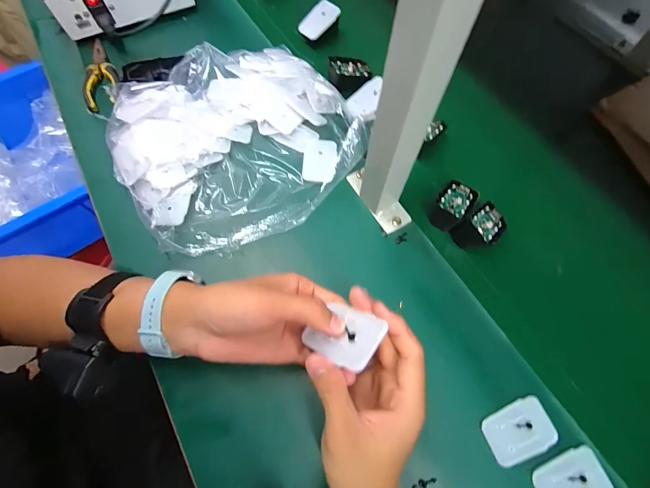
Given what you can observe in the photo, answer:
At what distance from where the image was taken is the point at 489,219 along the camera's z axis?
0.40m

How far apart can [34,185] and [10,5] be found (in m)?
0.82

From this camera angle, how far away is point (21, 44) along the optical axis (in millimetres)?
1086

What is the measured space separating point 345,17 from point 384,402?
105.2 cm

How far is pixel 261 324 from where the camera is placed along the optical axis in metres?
0.24

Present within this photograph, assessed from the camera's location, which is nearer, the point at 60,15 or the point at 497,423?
the point at 497,423

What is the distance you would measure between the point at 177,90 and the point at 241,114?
0.10 metres

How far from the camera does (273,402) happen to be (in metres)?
0.36

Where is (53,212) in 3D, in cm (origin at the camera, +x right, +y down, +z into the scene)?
(-48.1, -5.5, 56.9)

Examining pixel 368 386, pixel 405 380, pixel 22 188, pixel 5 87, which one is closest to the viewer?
pixel 405 380

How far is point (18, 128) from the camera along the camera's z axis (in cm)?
74.3

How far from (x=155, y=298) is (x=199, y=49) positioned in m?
0.37

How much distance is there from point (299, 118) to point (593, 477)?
0.52 metres

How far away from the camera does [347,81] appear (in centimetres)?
49.2

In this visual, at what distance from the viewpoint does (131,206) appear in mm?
459

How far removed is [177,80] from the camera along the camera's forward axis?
45.5 centimetres

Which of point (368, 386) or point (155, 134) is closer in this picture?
point (368, 386)

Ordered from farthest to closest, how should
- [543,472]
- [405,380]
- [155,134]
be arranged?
[155,134] > [543,472] > [405,380]

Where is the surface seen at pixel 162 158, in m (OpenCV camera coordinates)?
(-0.207, -0.109, 0.408)

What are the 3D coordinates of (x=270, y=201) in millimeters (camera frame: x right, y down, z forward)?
(-70, -54, 412)

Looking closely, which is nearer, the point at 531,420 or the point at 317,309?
the point at 317,309

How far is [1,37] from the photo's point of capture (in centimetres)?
107.8

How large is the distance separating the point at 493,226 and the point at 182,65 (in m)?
0.47
